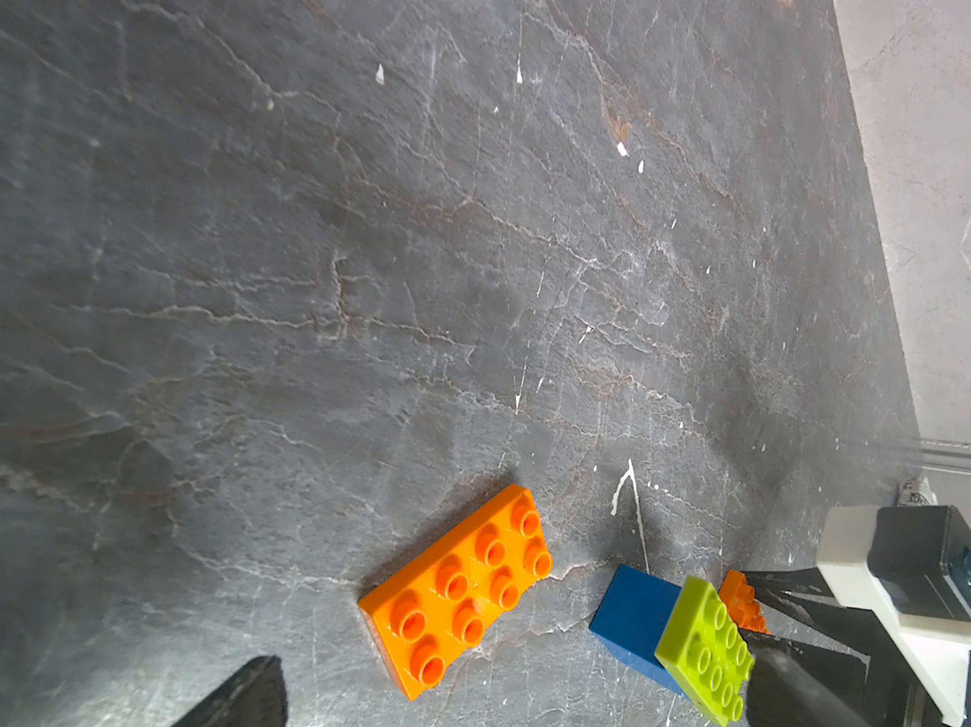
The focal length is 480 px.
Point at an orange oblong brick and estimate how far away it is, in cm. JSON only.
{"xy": [432, 611], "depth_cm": 14.4}
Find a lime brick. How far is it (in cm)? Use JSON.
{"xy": [702, 650], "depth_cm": 17.8}
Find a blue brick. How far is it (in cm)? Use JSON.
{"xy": [639, 599], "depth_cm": 20.9}
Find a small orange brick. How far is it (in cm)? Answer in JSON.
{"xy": [745, 593], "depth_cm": 29.7}
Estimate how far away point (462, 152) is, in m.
0.15
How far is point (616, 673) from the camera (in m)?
0.23
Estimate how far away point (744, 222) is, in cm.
28.0
